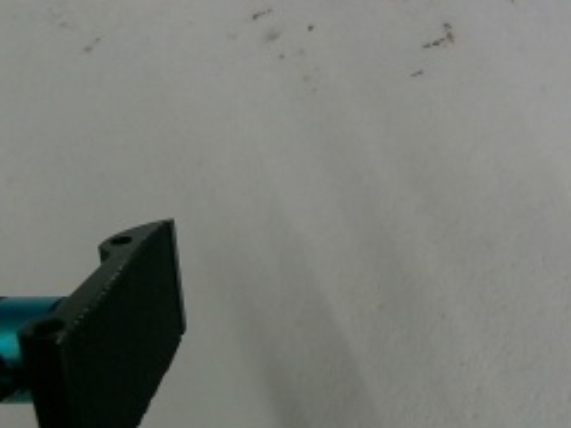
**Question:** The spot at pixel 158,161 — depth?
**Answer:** 18.7 cm.

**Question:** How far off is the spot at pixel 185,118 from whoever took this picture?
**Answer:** 19.1 cm.

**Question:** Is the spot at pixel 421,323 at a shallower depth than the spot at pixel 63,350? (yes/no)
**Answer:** No.

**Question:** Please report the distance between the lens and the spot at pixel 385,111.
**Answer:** 18.8 cm.

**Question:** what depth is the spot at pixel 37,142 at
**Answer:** 19.2 cm.

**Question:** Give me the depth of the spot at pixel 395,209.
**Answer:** 17.8 cm.

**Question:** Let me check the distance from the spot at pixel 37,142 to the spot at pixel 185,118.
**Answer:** 5.3 cm.

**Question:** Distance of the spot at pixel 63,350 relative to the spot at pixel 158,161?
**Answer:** 12.9 cm.

